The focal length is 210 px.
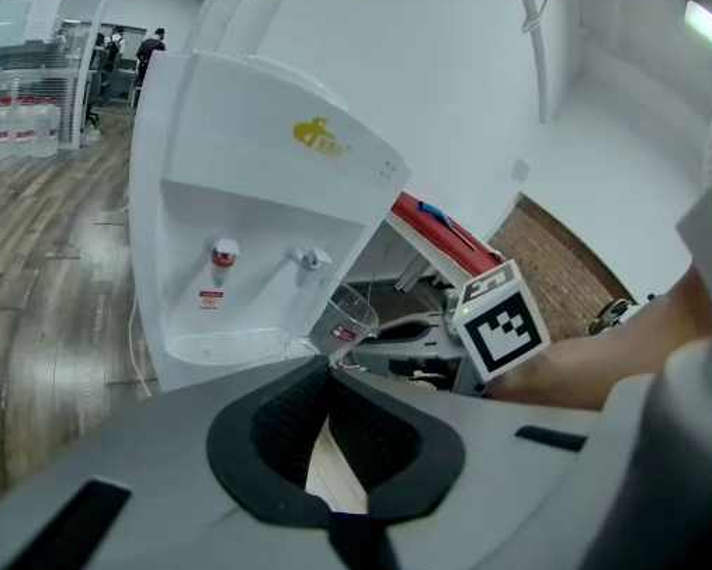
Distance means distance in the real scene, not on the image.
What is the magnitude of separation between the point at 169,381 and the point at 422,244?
65.3 centimetres

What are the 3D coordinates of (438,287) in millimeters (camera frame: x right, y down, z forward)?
(943, 30, 2366)

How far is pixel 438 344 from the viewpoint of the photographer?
0.20 m

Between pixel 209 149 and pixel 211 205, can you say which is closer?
pixel 209 149

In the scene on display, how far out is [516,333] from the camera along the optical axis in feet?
0.49

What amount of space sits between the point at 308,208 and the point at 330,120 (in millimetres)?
92

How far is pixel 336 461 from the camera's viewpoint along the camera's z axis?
763 mm

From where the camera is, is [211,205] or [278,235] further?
[278,235]

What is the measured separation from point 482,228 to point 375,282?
4.968 ft

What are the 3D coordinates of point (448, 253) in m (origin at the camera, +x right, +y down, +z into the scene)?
(0.220, -0.072, 0.484)

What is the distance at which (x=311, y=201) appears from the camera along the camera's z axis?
20.7cm

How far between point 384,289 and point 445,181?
92.5 centimetres

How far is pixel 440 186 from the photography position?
1.16 m

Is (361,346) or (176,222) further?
(361,346)

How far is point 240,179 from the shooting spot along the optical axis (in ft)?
0.49

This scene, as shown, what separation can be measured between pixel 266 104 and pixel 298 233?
16.2cm

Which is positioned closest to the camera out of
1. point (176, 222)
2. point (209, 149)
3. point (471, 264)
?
point (209, 149)

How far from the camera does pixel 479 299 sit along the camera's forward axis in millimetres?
164

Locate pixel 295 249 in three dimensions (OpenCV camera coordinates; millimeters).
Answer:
(-85, -50, 285)

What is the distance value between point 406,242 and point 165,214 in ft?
4.66

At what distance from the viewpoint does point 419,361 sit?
202 millimetres

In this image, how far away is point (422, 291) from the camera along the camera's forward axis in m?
2.09

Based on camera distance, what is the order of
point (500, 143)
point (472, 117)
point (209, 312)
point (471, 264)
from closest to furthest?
point (209, 312), point (471, 264), point (472, 117), point (500, 143)
